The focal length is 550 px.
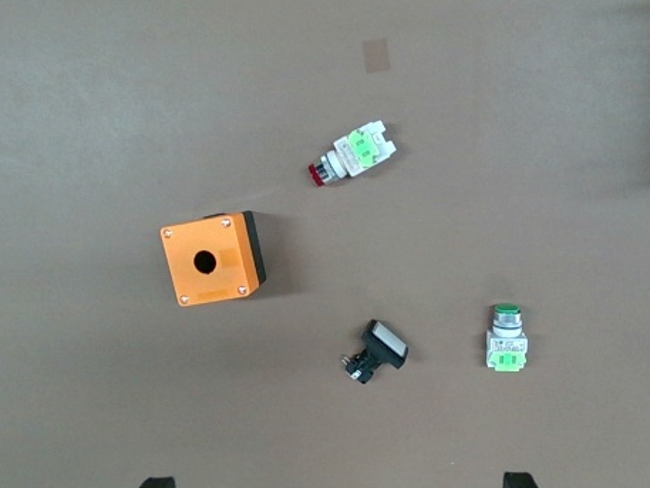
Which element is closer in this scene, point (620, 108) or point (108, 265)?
point (620, 108)

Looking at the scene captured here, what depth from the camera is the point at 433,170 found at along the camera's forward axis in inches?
21.25

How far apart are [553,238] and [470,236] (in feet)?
0.27

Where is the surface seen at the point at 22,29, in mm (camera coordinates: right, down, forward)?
(-296, -210, 582)

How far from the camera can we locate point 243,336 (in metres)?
0.60

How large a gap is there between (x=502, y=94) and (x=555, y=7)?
0.291ft

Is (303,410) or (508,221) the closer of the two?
(508,221)

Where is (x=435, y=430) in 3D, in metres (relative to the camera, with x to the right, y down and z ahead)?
(0.121, 0.203, 0.582)

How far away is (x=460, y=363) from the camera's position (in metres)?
0.57

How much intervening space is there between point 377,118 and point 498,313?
225mm

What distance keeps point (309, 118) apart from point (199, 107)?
4.32 inches

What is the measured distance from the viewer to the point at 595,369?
1.784 feet

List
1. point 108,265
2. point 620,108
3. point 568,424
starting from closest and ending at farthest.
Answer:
1. point 620,108
2. point 568,424
3. point 108,265

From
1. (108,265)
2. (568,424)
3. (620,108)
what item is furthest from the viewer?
(108,265)

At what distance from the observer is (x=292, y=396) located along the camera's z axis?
0.60m

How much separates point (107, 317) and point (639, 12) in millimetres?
614

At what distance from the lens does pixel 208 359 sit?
609 millimetres

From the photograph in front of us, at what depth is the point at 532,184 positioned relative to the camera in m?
0.53

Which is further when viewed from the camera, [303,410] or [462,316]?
[303,410]

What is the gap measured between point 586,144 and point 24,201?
576 millimetres

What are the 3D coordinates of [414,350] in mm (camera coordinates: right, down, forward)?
(95, 113, 571)

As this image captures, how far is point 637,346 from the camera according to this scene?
0.53 m

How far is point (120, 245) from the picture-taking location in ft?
1.98
